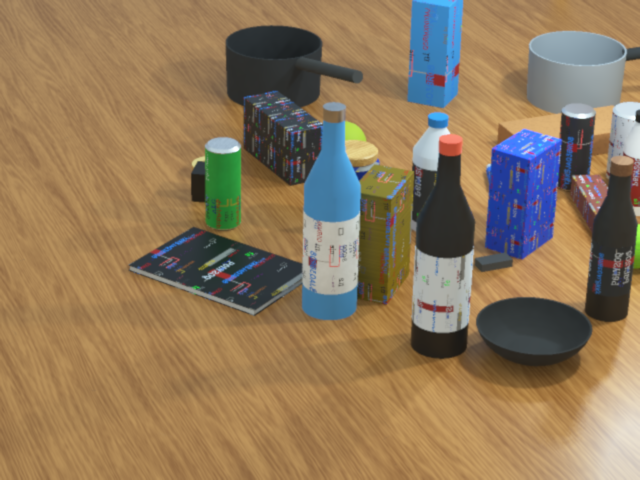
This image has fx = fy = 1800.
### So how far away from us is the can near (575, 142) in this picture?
Relative to the camera, the can near (575, 142) sits at a depth of 281 centimeters.

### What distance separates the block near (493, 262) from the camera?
In camera coordinates, the block near (493, 262) has a depth of 261 centimeters.

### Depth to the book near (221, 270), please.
The scene depth at the book near (221, 270) is 257 centimeters.

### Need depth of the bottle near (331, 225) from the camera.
The scene depth at the bottle near (331, 225) is 240 centimeters.

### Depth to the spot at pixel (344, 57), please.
In this image, the depth of the spot at pixel (344, 57) is roughly 335 centimeters.

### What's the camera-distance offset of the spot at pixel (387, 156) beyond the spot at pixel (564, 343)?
Measured from the camera, the spot at pixel (387, 156) sits behind the spot at pixel (564, 343) by 55 centimeters.

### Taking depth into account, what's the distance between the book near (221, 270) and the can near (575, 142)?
Measured point to point, the book near (221, 270) and the can near (575, 142) are 62 centimeters apart.

